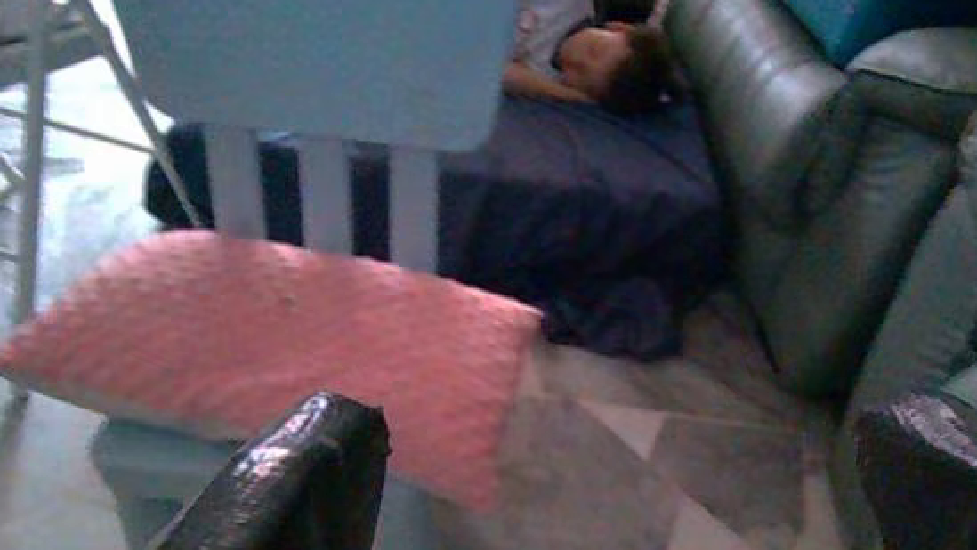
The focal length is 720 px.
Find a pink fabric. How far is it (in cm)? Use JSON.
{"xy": [200, 335], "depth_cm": 59.7}
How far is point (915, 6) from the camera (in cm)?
89.7
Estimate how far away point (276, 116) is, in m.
0.670
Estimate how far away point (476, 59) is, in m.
0.639
